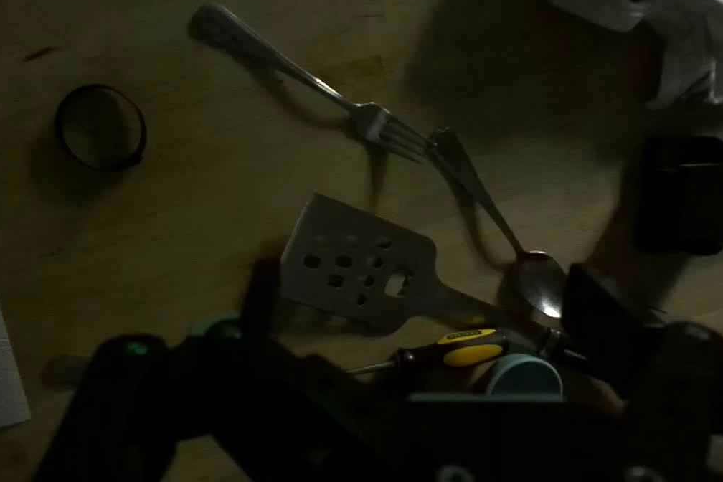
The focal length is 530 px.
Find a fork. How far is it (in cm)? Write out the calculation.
Position in the image: (217, 25)
Edges: (196, 12), (424, 156)
Span in pixels = sqrt((424 - 196)^2 + (156 - 12)^2) = 270 px
Real span: about 19.7 cm
Distance from the camera = focal length * real span / span in pixels = 530 * 19.7 / 270 = 38.7 cm
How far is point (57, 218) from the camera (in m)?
0.383
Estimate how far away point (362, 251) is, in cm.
40.8
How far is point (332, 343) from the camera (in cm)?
44.0
